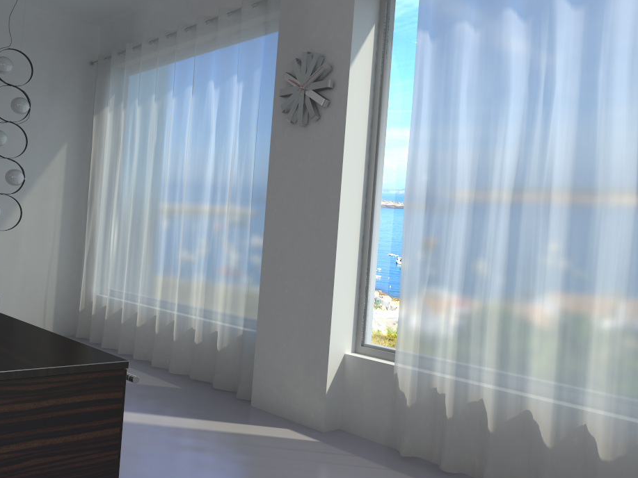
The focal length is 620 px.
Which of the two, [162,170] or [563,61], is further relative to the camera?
[162,170]

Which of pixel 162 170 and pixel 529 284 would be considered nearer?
pixel 529 284

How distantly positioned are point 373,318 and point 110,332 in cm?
331

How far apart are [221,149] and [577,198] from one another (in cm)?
301

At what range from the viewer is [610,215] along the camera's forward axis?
287 cm

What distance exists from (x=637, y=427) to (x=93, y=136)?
19.4 ft

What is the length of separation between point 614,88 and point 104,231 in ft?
16.9

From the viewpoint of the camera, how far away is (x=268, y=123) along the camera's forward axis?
4658 mm

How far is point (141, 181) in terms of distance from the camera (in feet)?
19.7

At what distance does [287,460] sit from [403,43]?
269 centimetres

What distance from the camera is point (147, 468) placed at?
3.15 meters

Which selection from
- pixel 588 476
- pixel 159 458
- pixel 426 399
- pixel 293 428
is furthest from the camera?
pixel 293 428

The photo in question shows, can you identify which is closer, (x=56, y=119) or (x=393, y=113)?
(x=393, y=113)

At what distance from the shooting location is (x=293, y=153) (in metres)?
4.34

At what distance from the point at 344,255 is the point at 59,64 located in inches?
177

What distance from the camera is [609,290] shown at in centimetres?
283

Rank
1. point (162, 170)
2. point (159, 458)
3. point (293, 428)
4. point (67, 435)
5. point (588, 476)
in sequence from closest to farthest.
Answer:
point (67, 435), point (588, 476), point (159, 458), point (293, 428), point (162, 170)

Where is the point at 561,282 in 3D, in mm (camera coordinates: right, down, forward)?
(1167, 209, 2951)

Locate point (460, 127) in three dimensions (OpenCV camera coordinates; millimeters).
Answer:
(801, -630, 3477)

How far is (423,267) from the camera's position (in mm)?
3550

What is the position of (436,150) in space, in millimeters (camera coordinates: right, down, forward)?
(679, -512, 3556)

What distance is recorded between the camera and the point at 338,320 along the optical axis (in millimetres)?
4025

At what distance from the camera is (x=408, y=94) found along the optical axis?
4.00m
